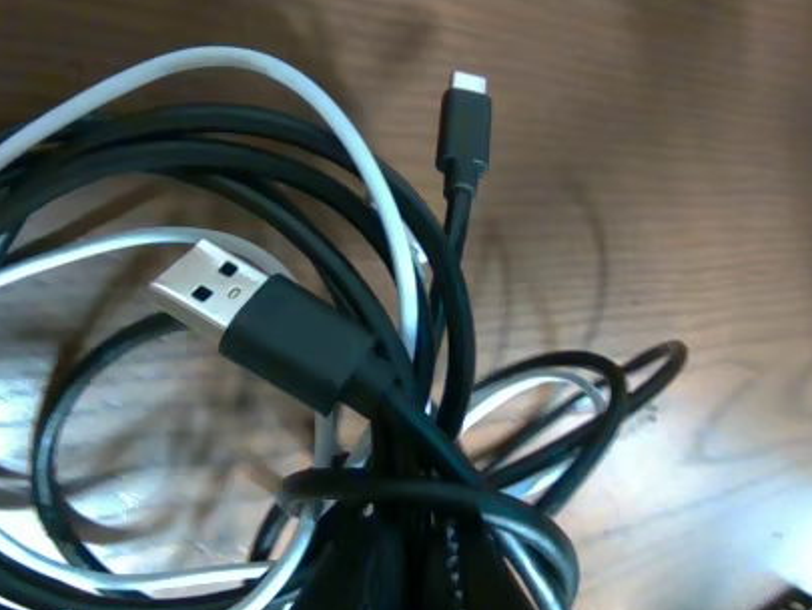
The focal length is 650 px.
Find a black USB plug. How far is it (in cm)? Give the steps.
Pixel: (253, 312)
Edge pixels: (248, 368), (297, 285)
Size in pixels = √((297 - 248)² + (368 - 285)²) = 96 px
Real size ≈ 1.5 cm
Depth = focal length × real size / size in pixels = 650 × 1.5 / 96 = 10.2 cm
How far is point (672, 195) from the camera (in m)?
0.239
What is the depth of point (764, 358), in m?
0.333
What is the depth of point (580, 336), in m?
0.232
